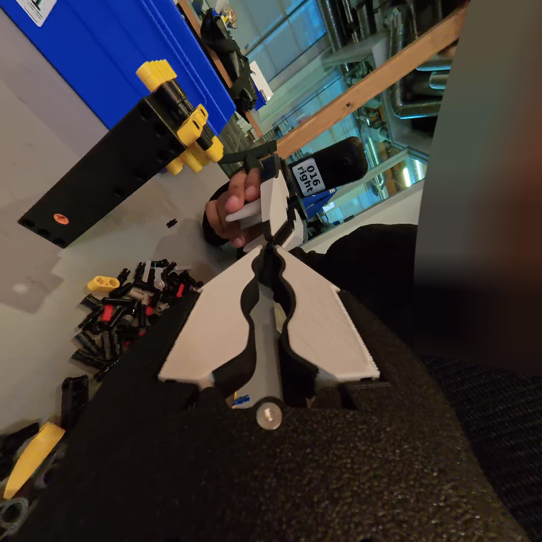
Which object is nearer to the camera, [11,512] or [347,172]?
[11,512]

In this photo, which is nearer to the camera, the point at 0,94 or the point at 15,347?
the point at 15,347

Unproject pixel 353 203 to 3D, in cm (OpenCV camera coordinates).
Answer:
(167.1, -138.3, 463.3)

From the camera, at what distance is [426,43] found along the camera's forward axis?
2071mm

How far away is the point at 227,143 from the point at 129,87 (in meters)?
4.130

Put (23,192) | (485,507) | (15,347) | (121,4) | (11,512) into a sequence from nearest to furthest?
(485,507), (11,512), (15,347), (23,192), (121,4)

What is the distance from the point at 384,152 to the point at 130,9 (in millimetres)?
5350

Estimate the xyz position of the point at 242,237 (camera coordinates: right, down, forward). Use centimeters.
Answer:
(-3.2, -3.7, 25.6)

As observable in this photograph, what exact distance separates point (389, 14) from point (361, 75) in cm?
140.4

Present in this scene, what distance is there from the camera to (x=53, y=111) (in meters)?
0.183

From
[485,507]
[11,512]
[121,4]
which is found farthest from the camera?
[121,4]

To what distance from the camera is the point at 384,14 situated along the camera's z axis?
3108 millimetres

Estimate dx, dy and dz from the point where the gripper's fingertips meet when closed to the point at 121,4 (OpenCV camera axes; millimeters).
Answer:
(-115, -190, 22)

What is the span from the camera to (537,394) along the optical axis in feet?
0.583

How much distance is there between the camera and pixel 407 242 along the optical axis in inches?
12.82

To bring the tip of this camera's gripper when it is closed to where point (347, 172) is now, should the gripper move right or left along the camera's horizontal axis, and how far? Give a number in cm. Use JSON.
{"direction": "right", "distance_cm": 8.5}

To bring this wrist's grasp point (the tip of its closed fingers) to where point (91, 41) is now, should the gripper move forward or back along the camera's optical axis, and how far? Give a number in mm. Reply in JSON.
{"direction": "forward", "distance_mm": 38}

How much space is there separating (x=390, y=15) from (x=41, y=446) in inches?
174.61

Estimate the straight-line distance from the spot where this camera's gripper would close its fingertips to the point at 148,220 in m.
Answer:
0.141

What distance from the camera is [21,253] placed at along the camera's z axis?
122mm

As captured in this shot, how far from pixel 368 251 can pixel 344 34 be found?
6.230 metres

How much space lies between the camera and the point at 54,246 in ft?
0.452

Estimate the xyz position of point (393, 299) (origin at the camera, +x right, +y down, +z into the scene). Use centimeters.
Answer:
(15.8, 3.6, 29.5)

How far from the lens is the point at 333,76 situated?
487.4cm

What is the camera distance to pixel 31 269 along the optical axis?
0.123 metres

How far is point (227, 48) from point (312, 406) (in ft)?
5.194

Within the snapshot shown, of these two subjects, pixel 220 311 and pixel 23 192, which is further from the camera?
pixel 23 192
